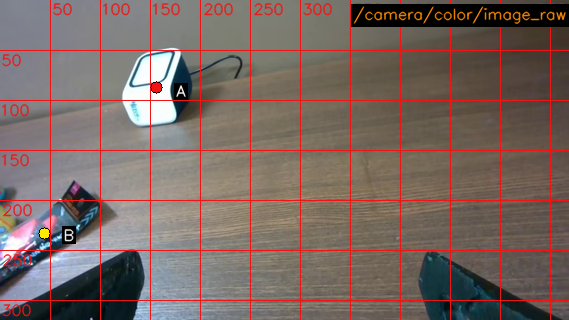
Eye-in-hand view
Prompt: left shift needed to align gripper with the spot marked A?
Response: Yes

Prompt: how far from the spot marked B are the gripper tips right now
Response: About 33.8 cm straight-line.

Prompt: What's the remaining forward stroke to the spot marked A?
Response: Something like 39.0 cm.

